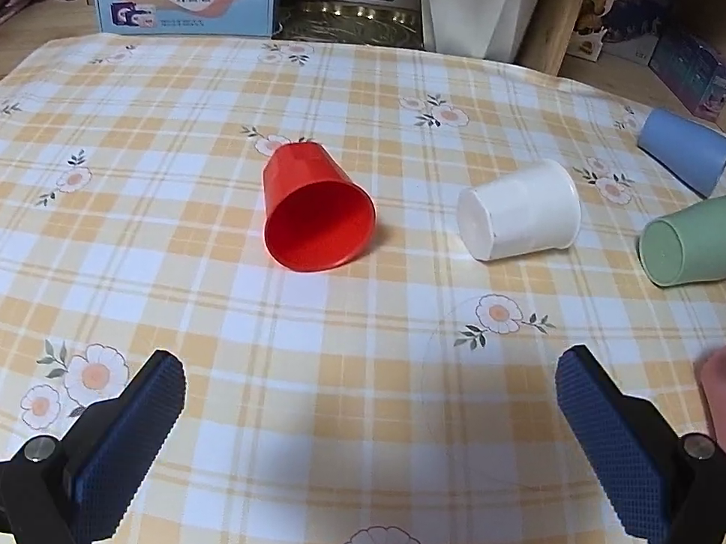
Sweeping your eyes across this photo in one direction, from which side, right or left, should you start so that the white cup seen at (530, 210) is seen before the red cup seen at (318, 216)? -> right
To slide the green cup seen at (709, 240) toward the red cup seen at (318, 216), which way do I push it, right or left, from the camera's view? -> left
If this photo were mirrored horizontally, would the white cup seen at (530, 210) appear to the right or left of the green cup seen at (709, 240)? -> right
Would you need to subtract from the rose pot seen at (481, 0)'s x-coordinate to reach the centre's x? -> yes
